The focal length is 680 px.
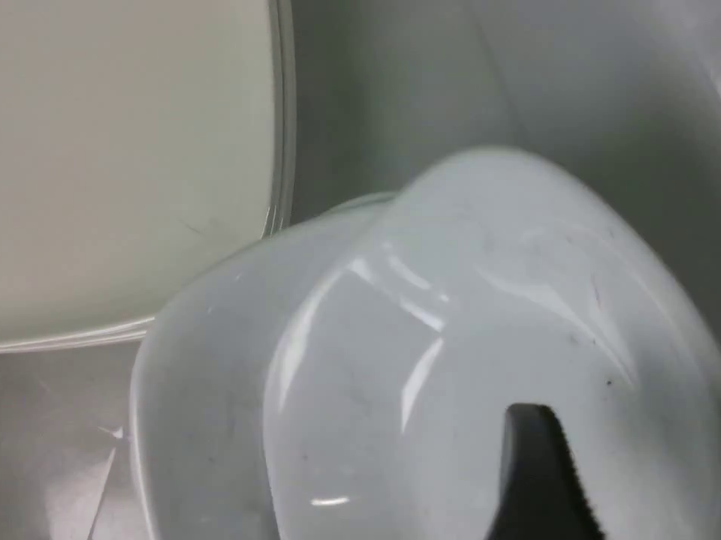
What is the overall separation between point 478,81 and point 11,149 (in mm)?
207

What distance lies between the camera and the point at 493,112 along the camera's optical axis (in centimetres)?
30.9

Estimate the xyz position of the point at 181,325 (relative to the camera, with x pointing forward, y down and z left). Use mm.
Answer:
(171, 14, 44)

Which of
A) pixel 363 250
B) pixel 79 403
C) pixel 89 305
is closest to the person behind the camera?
pixel 363 250

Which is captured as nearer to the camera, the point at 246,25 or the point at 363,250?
the point at 363,250

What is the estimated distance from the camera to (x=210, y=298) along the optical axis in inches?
6.75

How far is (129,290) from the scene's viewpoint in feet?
0.878

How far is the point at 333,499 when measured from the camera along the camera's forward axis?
17.8cm

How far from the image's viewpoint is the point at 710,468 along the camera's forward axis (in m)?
0.110

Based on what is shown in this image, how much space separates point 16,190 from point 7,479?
0.136 m

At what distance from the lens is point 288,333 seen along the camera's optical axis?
17.4cm

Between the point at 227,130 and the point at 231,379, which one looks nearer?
the point at 231,379

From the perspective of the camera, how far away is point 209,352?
17.5 centimetres

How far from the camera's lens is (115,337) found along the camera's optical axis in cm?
26.6

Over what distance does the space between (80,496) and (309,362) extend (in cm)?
20.3

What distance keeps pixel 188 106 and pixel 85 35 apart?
0.060m

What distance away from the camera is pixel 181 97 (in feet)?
0.932

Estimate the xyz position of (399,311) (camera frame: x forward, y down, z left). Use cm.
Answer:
(16.5, 1.0, -1.0)

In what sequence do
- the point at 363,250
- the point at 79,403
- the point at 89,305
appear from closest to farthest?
the point at 363,250, the point at 89,305, the point at 79,403

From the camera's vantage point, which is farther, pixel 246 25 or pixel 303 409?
pixel 246 25

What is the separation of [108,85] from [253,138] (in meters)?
0.074

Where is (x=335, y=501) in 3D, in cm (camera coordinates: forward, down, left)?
(17.8, 6.1, 0.7)

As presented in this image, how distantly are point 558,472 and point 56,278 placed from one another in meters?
0.244
